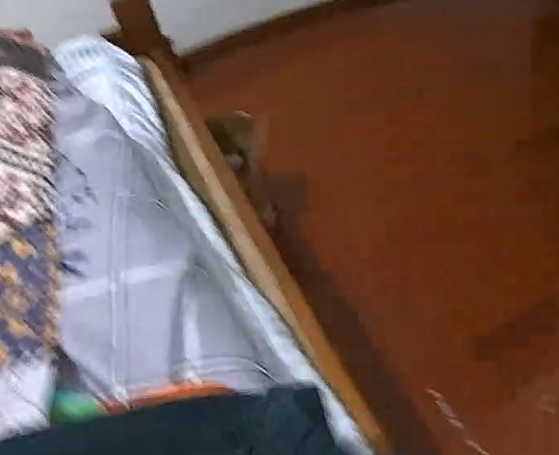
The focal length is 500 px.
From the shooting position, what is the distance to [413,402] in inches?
28.30

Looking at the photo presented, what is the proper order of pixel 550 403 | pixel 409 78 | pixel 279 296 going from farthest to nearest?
1. pixel 409 78
2. pixel 550 403
3. pixel 279 296

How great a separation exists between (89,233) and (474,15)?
5.357 ft

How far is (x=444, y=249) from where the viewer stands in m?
0.906

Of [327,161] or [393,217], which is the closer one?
[393,217]

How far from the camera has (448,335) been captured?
78.4 centimetres

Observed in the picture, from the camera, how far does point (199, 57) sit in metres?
1.612

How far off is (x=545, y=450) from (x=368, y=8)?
1.578 meters

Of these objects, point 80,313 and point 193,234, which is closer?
point 80,313

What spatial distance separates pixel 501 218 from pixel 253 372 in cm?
78.6

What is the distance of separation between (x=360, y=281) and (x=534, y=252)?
0.333 m

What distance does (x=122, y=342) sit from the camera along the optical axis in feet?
1.030

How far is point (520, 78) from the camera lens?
126.6 centimetres

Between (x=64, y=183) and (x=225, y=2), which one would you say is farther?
(x=225, y=2)

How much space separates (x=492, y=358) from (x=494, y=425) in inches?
4.63

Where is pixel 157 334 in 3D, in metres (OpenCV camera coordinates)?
(-0.080, 0.066, 0.316)

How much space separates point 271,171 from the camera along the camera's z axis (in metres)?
1.159

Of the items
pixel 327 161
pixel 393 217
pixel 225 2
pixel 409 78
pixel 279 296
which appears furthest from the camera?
pixel 225 2

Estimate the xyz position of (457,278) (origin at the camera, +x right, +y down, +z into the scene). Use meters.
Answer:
(0.314, 0.084, 0.857)

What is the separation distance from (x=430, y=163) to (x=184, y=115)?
0.627 m

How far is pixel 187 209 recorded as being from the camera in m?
0.413

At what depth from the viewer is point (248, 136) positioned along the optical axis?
33.77 inches

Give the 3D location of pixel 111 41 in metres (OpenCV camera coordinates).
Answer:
(-0.310, -0.352, 0.851)
